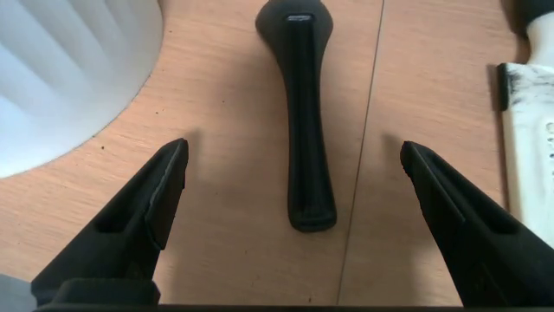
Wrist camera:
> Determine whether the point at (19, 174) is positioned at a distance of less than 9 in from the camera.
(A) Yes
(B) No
A
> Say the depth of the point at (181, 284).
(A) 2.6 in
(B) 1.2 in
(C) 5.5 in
C
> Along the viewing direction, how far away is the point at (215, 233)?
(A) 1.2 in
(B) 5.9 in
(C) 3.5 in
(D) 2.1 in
B
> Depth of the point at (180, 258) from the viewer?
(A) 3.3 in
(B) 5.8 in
B
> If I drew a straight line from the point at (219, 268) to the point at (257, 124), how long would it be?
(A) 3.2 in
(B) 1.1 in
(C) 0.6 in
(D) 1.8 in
A
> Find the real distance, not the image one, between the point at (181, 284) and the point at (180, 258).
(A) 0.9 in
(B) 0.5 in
B
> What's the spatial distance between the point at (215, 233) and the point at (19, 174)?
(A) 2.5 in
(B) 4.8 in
B
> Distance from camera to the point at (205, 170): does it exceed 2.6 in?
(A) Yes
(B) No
A
